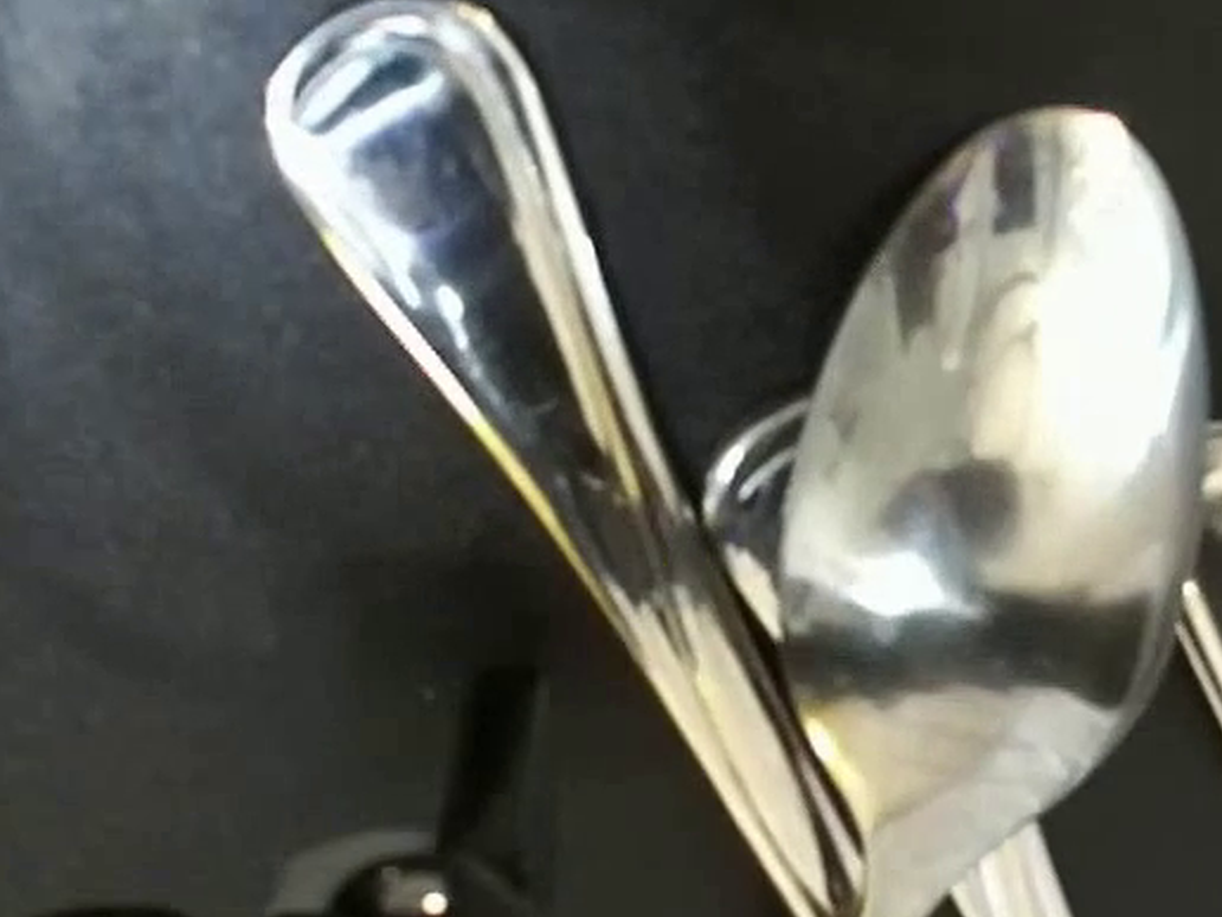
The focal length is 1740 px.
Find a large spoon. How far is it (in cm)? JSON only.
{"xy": [406, 114], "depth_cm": 15.7}
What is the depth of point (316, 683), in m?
0.176
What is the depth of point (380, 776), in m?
0.180
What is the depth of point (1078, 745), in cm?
15.9
